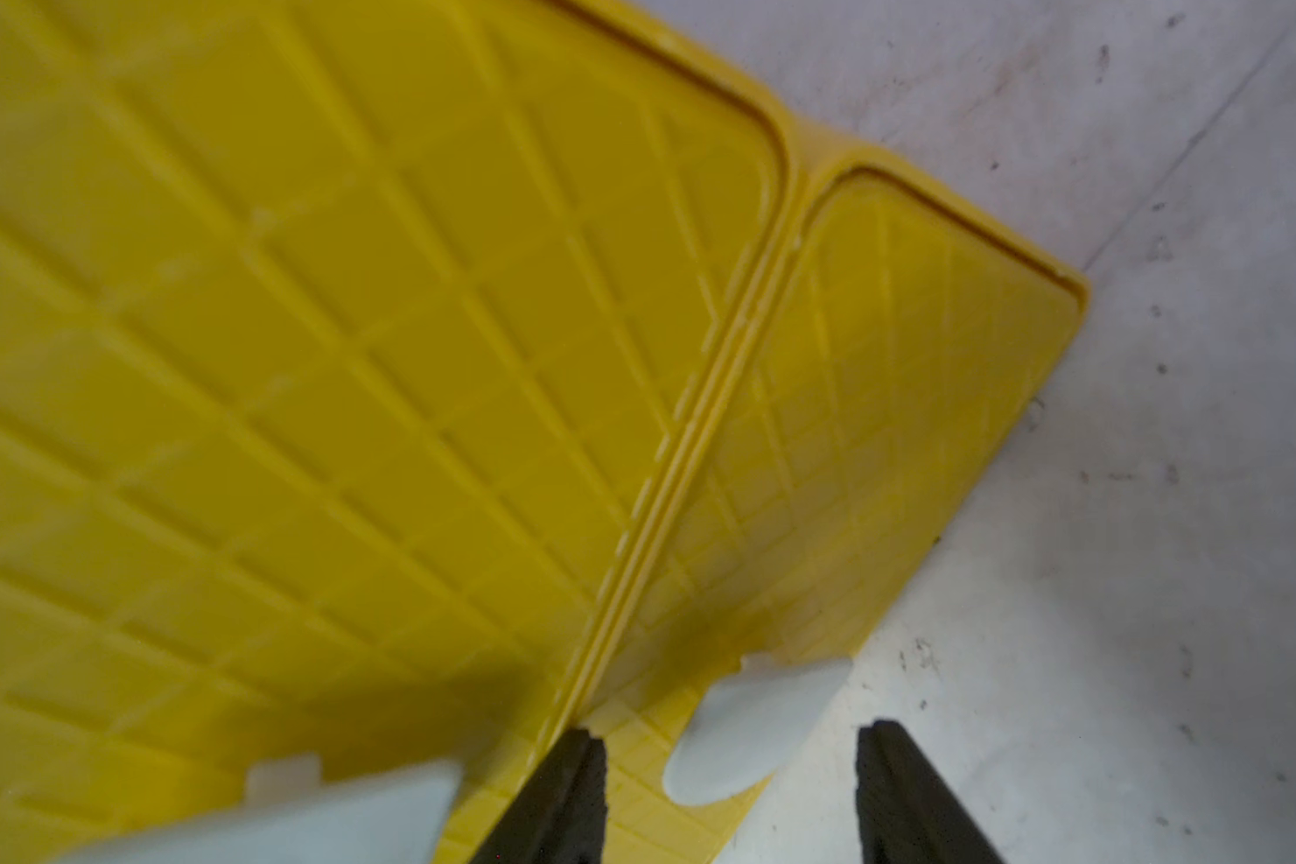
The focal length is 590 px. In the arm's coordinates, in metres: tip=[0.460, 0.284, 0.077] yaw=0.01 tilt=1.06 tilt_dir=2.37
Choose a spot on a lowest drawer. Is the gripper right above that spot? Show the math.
Lowest drawer: pixel (893, 406)
Going straight down, the gripper lands at: (727, 755)
Gap right in the picture ≈ 0.027 m
Gap up in the picture ≈ 0.052 m
Picture right, in the arm's axes = (cos(yaw), sin(yaw)) = (cos(0.01), sin(0.01)) = (1.000, 0.010)
Picture up, in the arm's axes = (-sin(yaw), cos(yaw)) = (-0.010, 1.000)
Move = gap right × picture right + gap up × picture up = 0.027 × (1.000, 0.010) + 0.052 × (-0.010, 1.000) = (0.026, 0.052) m
New position = tip + move = (0.460, 0.284) + (0.026, 0.052) = (0.486, 0.336) m
Length of the move = √(0.026² + 0.052²) = 0.058 m
Lined up (within 0.02 m)? 0.058 ≥ 0.02, so no
